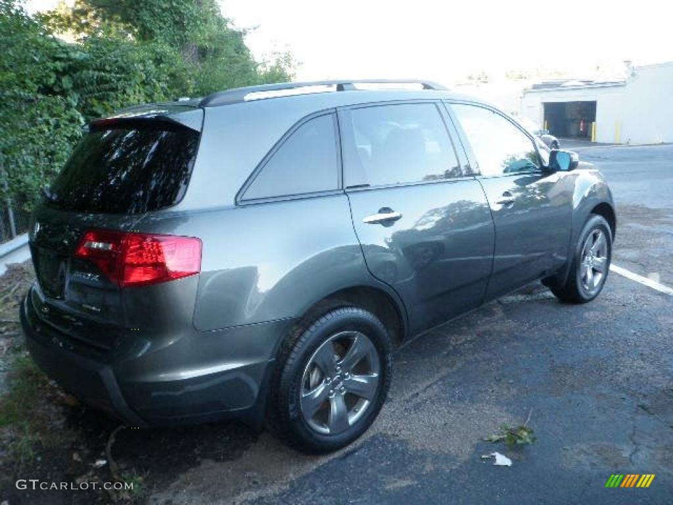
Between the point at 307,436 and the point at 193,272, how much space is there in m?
1.02

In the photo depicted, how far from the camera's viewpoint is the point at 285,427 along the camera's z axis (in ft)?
9.62

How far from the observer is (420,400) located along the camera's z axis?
3688mm

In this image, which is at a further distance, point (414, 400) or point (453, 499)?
point (414, 400)

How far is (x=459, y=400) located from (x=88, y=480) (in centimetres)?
204

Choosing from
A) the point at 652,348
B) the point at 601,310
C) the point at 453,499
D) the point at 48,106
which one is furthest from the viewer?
the point at 48,106

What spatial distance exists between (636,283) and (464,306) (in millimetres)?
2636

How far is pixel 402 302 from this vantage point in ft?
11.2

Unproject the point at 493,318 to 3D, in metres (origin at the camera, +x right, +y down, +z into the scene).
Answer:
(1.25, 0.53, 4.95)

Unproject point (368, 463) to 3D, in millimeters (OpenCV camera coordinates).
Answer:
(158, 1042, 3070)

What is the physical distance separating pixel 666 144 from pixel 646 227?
2782 centimetres

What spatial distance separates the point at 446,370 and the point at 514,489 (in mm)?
1290

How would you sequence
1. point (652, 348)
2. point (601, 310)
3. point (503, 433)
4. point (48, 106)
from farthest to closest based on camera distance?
1. point (48, 106)
2. point (601, 310)
3. point (652, 348)
4. point (503, 433)

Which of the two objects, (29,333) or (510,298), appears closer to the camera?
(29,333)

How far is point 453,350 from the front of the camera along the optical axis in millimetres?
4352

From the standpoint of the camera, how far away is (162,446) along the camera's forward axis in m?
3.27

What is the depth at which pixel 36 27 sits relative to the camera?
5.05m

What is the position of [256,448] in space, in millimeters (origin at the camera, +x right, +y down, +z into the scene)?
(-418, 1023, 3246)

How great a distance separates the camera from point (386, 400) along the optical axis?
3701 millimetres

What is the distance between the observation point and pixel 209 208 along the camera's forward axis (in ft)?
8.71

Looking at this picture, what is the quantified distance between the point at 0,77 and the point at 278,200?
114 inches

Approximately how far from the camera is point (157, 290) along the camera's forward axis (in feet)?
8.27
